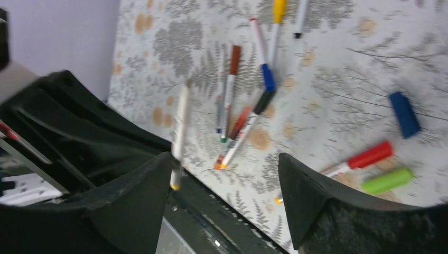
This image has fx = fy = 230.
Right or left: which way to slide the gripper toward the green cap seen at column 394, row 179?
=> Right, no doubt.
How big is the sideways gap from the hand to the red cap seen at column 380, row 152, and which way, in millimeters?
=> From here, 142 millimeters right.
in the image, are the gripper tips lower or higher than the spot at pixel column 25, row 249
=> In the image, the gripper tips appear higher than the spot at pixel column 25, row 249.
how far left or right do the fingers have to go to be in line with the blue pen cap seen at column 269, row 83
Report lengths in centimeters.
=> For the blue pen cap seen at column 269, row 83: 5.1 centimeters right.
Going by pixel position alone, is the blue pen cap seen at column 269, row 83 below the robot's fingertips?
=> No.
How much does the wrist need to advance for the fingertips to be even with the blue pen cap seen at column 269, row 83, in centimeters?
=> Approximately 13.2 centimeters.
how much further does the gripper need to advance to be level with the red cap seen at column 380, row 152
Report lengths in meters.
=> Looks like 0.036 meters.
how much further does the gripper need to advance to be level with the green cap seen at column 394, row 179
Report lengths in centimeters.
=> Still 1.4 centimeters.
